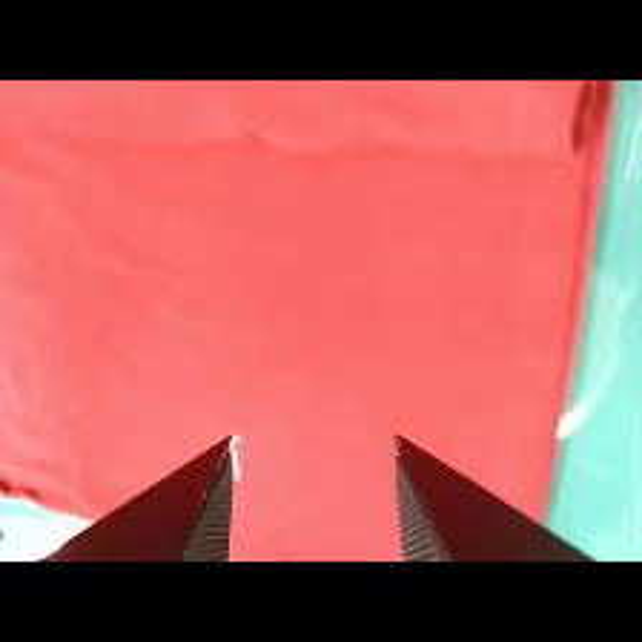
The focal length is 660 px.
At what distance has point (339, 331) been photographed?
33.0 cm

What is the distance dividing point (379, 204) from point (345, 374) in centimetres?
8.8

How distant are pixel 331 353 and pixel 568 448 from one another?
120mm

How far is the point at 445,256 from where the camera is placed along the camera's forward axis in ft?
0.97

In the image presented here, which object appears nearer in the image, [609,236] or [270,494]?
[609,236]

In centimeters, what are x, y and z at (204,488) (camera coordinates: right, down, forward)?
(-1.5, 2.7, 13.3)

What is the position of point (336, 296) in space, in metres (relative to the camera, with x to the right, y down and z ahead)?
(0.029, -0.030, 0.323)

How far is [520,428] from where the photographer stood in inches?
12.21

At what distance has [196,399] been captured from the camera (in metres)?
0.38

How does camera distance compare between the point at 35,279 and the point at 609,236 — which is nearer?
the point at 609,236

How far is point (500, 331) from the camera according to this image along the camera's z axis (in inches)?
11.69

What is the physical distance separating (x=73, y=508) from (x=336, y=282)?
26.9 centimetres

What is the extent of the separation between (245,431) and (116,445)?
9.9cm

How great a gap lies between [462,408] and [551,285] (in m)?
0.07

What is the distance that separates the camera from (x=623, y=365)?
0.920 ft

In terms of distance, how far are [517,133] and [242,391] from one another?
0.19 metres

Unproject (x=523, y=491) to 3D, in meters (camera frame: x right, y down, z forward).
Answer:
(0.119, 0.066, 0.321)

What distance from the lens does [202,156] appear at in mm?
324

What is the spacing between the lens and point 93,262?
37.5 centimetres

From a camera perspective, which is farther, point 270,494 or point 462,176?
point 270,494

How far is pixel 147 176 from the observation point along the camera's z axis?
340 mm
